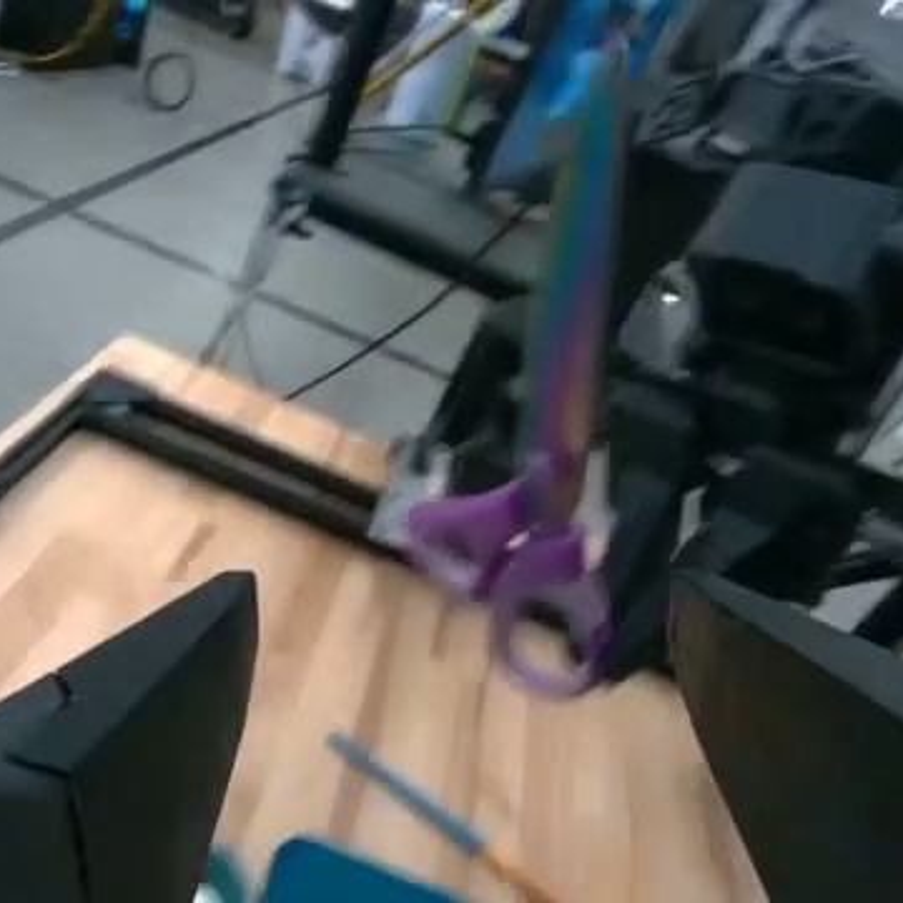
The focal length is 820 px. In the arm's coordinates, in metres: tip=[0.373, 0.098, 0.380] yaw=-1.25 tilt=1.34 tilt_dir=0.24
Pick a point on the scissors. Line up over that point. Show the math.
Scissors: pixel (497, 543)
Going straight down, the gripper lands: below the picture
Gap right in the picture ≈ 0.036 m
Gap up in the picture ≈ 0.085 m
Picture right, in the arm's axes = (cos(yaw), sin(yaw)) = (cos(-1.25), sin(-1.25)) = (0.315, -0.949)
Picture up, in the arm's axes = (-sin(yaw), cos(yaw)) = (0.949, 0.315)
Move = gap right * picture right + gap up * picture up = 0.036 * (0.315, -0.949) + 0.085 * (0.949, 0.315) = (0.092, -0.007) m
Goal = tip + move = (0.373, 0.098) + (0.092, -0.007) = (0.465, 0.091) m
Length of the move = sqrt(0.092^2 + (-0.007)^2) = 0.092 m
Lined up before the move (within 0.02 m)? 0.092 >= 0.02, so no
